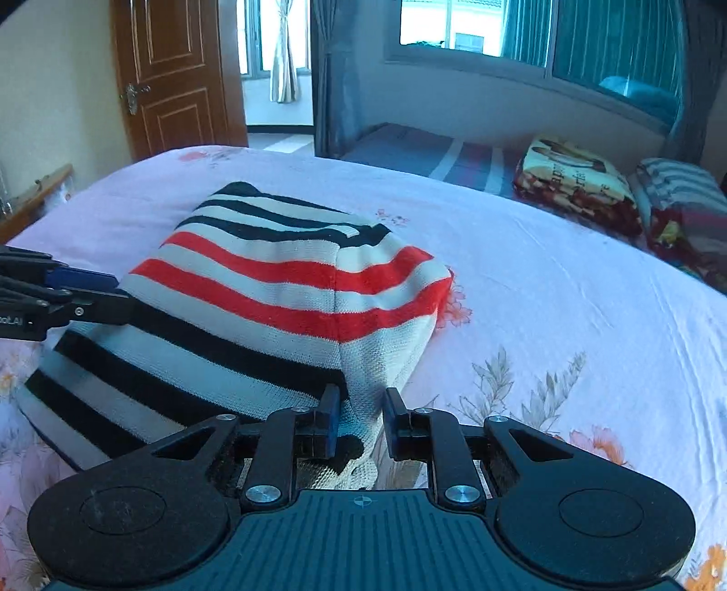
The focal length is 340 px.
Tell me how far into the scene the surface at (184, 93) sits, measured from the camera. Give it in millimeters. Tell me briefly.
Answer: From the viewpoint of this photo, the surface at (184, 93) is 1461 mm away.
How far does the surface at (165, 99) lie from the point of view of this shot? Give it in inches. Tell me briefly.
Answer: The surface at (165, 99) lies at roughly 53.9 in from the camera.
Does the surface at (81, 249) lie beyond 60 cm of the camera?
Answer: no
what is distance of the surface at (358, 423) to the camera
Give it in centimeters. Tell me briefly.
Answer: Measured from the camera, the surface at (358, 423) is 13.0 cm away.
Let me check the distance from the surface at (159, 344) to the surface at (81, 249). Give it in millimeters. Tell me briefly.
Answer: The straight-line distance between the surface at (159, 344) and the surface at (81, 249) is 222 mm.
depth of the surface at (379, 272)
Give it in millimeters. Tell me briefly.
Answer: The camera is separated from the surface at (379, 272) by 216 mm.
